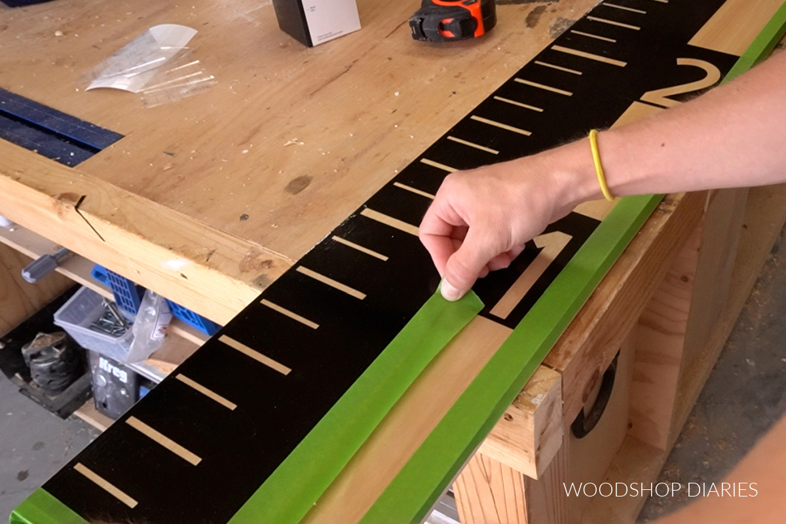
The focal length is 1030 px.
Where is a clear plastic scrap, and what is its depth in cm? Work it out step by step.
Position in the image: (153, 67)
Edges: (82, 77), (200, 63)
Size in the image = √((200 − 82)² + (77 − 63)²) = 119 px
True size ≈ 14.4 cm
Depth = focal length × true size / size in the image = 1030 × 14.4 / 119 = 124.6 cm
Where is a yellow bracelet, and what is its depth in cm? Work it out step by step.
Position in the image: (598, 165)
Edges: (590, 130), (608, 200)
Size in the image = √((608 − 590)² + (200 − 130)²) = 72 px
True size ≈ 6.3 cm
Depth = focal length × true size / size in the image = 1030 × 6.3 / 72 = 90.1 cm
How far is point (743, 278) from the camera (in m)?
1.718
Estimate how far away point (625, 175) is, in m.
0.897
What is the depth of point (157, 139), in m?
1.128
